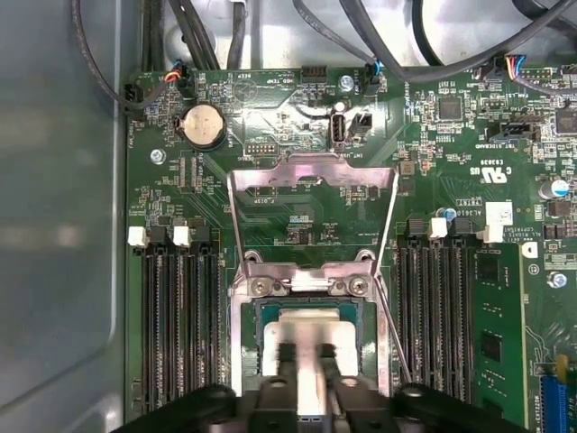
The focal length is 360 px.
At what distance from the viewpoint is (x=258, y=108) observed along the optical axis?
7.05 inches

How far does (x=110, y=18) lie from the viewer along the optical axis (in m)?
0.168

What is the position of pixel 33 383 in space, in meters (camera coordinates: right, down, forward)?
(-0.084, 0.054, 0.117)

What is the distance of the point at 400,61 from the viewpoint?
0.631 feet

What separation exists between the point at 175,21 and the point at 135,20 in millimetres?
21

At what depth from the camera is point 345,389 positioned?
113 mm

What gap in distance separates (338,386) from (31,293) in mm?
105

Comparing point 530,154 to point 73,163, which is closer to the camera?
point 73,163

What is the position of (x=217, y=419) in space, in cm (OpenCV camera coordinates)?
(-2.0, 5.8, 10.3)

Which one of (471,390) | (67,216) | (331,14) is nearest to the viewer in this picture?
(67,216)

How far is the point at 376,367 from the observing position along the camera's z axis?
6.68 inches

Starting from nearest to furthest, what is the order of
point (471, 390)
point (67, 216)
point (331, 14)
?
point (67, 216), point (471, 390), point (331, 14)

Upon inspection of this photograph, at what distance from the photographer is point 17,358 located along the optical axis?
110 millimetres

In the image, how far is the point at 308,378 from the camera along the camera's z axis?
0.509 ft

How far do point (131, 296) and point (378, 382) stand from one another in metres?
0.126

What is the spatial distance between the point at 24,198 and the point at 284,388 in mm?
103

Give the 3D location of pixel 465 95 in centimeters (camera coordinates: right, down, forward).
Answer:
(9.0, -6.3, 17.8)

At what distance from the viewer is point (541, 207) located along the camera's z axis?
17.4cm

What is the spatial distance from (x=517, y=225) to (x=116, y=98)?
198mm

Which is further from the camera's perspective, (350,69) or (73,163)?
(350,69)

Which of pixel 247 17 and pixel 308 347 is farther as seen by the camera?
pixel 247 17

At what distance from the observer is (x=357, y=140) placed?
0.580 ft

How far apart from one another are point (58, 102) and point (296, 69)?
0.107m
